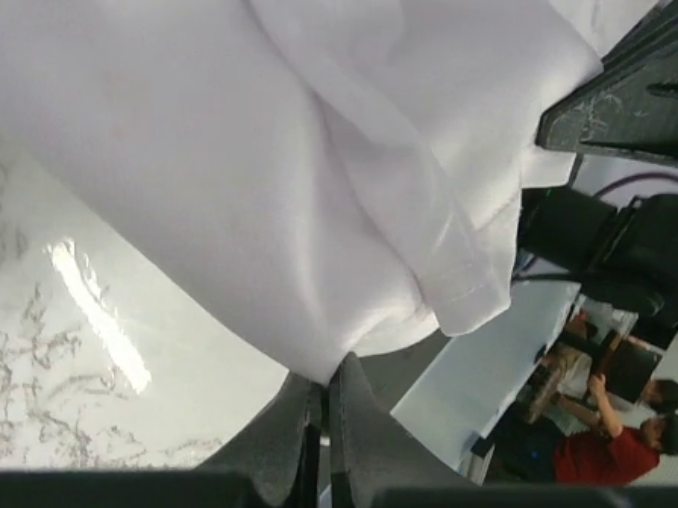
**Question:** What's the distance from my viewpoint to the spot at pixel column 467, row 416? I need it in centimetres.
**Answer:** The spot at pixel column 467, row 416 sits about 73.4 centimetres away.

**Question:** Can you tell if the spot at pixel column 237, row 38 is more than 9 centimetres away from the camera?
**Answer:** yes

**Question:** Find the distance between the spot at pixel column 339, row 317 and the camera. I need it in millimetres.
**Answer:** It's 134 millimetres away.

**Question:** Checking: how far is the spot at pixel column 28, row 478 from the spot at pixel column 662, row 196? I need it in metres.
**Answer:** They're about 0.485 metres apart.

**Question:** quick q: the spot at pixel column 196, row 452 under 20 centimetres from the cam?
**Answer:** no

